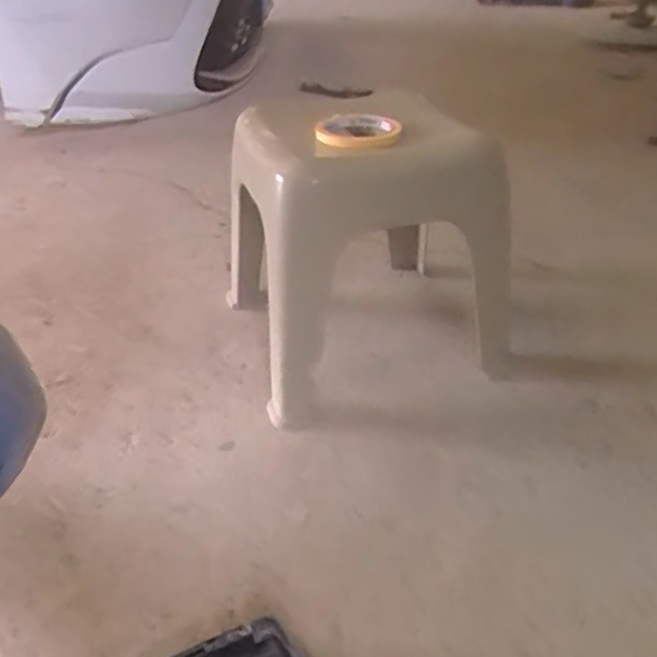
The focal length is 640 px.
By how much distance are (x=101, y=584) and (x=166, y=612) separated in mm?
72

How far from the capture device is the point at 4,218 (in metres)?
1.367

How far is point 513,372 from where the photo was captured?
849mm

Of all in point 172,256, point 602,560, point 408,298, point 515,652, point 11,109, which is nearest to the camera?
point 515,652

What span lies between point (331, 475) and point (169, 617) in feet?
0.721

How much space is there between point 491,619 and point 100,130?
1.601 metres

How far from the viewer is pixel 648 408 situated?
2.584 feet

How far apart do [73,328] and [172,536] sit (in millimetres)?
431

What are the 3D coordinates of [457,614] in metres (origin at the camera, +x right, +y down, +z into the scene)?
(0.115, 0.254, 0.568)

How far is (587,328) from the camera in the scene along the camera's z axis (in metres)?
0.892

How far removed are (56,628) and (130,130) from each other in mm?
1429

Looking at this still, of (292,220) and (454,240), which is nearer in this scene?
(292,220)

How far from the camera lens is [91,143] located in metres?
1.720

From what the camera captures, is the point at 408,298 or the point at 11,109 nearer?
the point at 408,298

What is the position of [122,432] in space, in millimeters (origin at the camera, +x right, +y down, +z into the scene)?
(-243, 122, 753)

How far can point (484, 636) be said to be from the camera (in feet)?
1.803

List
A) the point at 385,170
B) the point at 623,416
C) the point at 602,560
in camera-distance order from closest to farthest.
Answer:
the point at 602,560 → the point at 385,170 → the point at 623,416

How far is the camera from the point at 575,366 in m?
0.845

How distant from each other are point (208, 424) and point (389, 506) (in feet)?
0.797

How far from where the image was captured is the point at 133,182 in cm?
146.9

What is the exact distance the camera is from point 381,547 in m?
0.629

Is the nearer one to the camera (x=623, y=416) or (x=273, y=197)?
(x=273, y=197)

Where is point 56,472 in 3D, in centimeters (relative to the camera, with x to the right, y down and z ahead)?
(-30.1, 15.9, 70.6)
